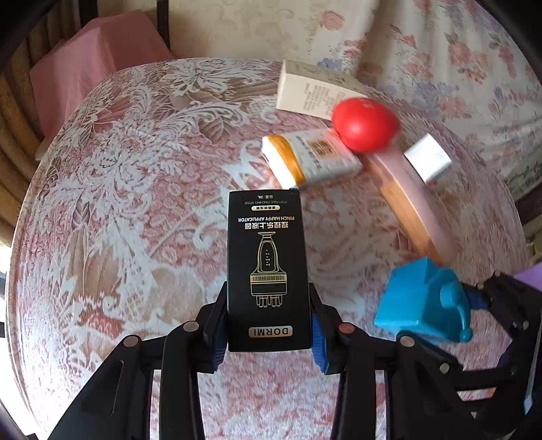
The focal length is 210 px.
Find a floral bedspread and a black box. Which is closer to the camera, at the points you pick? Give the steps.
Floral bedspread: at (119, 245), depth ~ 13.4 cm
Black box: at (268, 283), depth ~ 9.5 cm
Compare the depths: 9.5 < 13.4
Closer: black box
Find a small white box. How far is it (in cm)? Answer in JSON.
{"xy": [311, 90], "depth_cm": 18.0}
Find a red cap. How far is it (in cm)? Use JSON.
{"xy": [366, 126], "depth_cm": 13.7}
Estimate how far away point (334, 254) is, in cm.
15.9
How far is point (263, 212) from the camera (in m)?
0.11
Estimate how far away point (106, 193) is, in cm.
14.6
